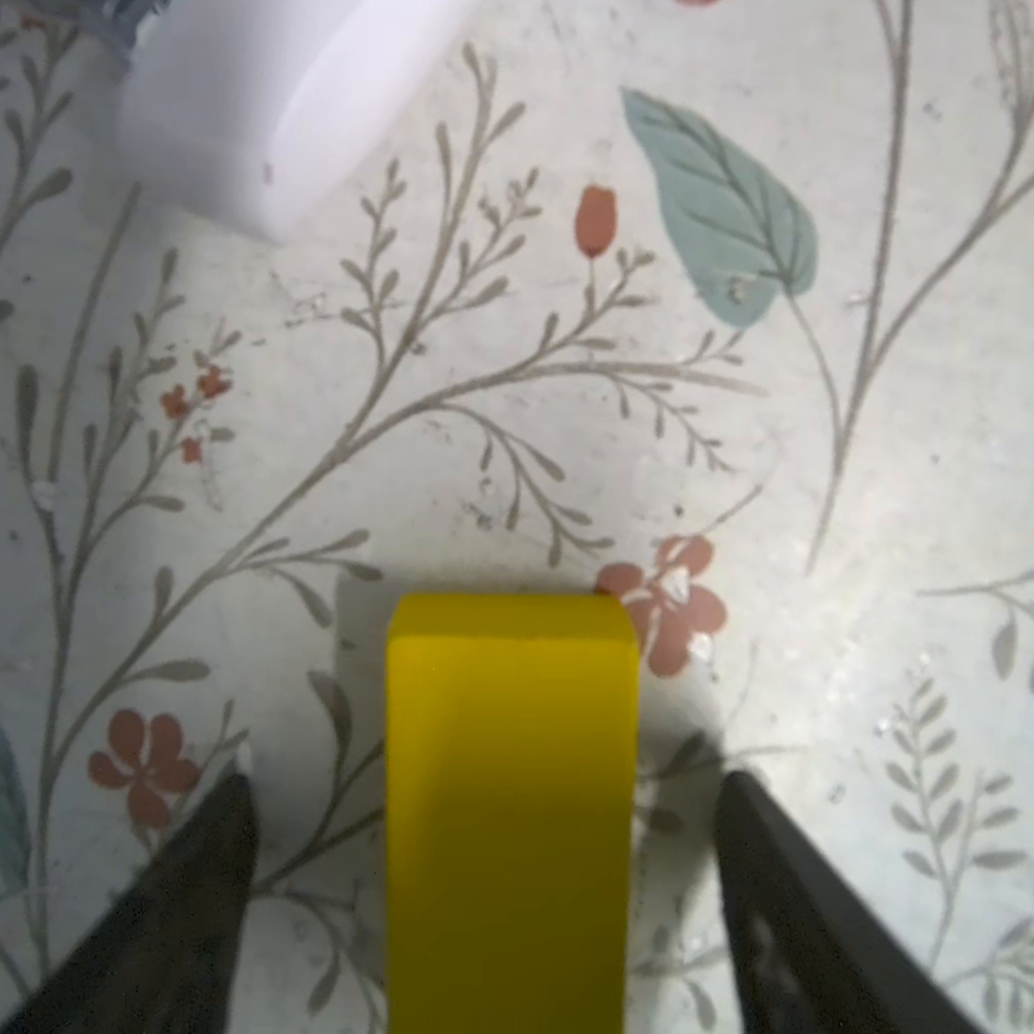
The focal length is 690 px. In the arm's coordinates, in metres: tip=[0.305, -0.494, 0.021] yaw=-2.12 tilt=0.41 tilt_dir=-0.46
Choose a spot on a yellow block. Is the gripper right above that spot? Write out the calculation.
Yellow block: at (513, 673)
Where the gripper would land: (478, 820)
Gap right in the image ≈ 0.004 m
Gap up in the image ≈ 0.025 m
Image right, in the arm's axes = (cos(yaw), sin(yaw)) = (cos(-2.12), sin(-2.12)) = (-0.522, -0.853)
Image up, in the arm's axes = (-sin(yaw), cos(yaw)) = (0.853, -0.522)
Move = gap right × image right + gap up × image up = 0.004 × (-0.522, -0.853) + 0.025 × (0.853, -0.522) = (0.019, -0.016) m
Target = tip + move = (0.305, -0.494) + (0.019, -0.016) = (0.324, -0.510) m
Distance to move = √(0.019² + (-0.016)²) = 0.025 m
Lined up (within 0.02 m)? 0.025 ≥ 0.02, so no
